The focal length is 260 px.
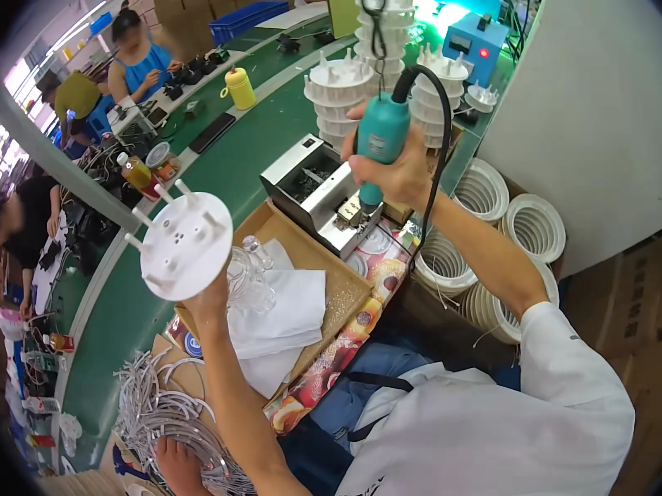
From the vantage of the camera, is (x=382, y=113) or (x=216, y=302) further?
(x=216, y=302)

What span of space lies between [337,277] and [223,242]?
31.1 centimetres

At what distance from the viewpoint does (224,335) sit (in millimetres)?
262

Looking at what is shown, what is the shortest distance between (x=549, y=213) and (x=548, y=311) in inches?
22.74

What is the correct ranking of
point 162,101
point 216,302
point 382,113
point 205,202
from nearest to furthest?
point 382,113 < point 205,202 < point 216,302 < point 162,101

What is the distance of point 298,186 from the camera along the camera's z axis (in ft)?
1.494

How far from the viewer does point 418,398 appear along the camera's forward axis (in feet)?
1.264

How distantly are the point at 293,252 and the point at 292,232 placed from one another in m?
0.044

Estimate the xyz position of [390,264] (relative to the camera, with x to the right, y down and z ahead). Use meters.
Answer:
(0.118, 0.032, 0.495)

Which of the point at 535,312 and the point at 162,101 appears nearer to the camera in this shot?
the point at 535,312

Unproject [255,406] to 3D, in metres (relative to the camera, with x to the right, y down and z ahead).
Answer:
(-0.102, 0.209, 0.279)

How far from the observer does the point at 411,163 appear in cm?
22.4

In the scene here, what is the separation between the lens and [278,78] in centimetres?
71.9

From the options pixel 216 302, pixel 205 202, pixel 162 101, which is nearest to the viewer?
pixel 205 202

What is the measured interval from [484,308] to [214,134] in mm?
880

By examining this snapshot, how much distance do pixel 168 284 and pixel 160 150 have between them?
23.28 inches

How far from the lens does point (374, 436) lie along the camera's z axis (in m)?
0.362

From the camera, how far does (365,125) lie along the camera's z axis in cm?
19.8

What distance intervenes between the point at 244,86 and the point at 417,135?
0.649m

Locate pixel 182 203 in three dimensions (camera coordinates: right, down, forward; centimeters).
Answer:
(-14.6, -4.2, 21.6)

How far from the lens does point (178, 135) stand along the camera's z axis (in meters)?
0.703

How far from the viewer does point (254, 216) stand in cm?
48.9
